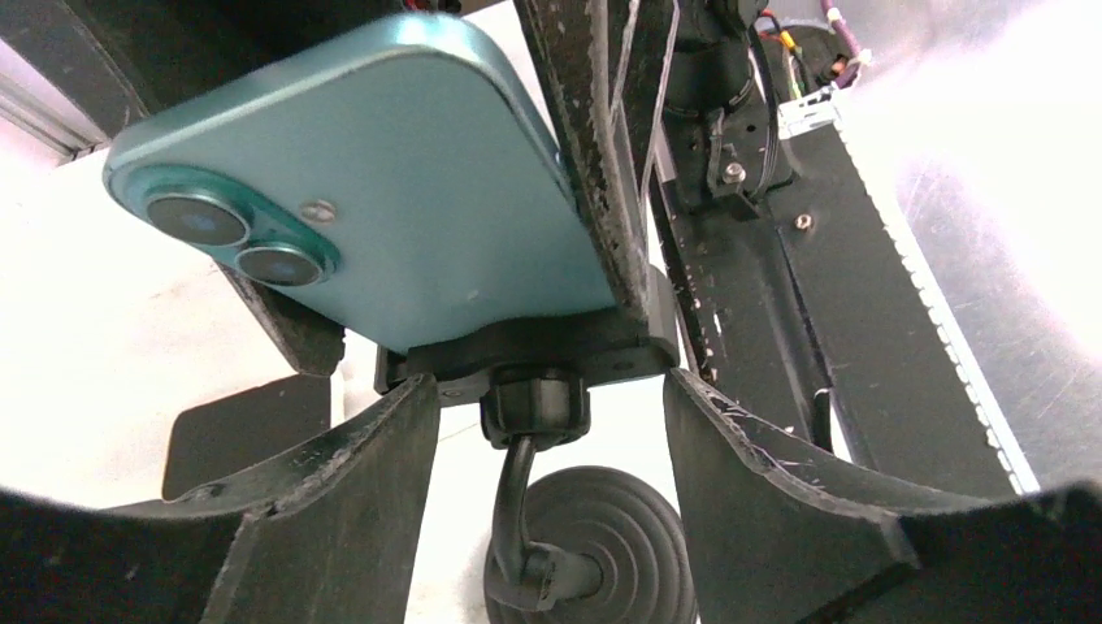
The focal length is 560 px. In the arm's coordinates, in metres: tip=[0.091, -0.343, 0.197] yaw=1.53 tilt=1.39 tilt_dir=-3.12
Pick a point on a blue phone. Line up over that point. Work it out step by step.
Blue phone: at (354, 174)
Going straight down, the gripper lands at: (545, 379)
Gap right in the image ≈ -0.005 m
Gap up in the image ≈ 0.006 m
Image right, in the arm's axes = (cos(yaw), sin(yaw)) = (cos(1.53), sin(1.53)) = (0.041, 0.999)
Image up, in the arm's axes = (-sin(yaw), cos(yaw)) = (-0.999, 0.041)
Move = gap right × image right + gap up × image up = -0.005 × (0.041, 0.999) + 0.006 × (-0.999, 0.041) = (-0.006, -0.005) m
Goal = tip + move = (0.091, -0.343) + (-0.006, -0.005) = (0.085, -0.348) m
Distance to move = √((-0.006)² + (-0.005)²) = 0.008 m
Lined up to begin with (within 0.02 m)? 0.008 < 0.02, so yes
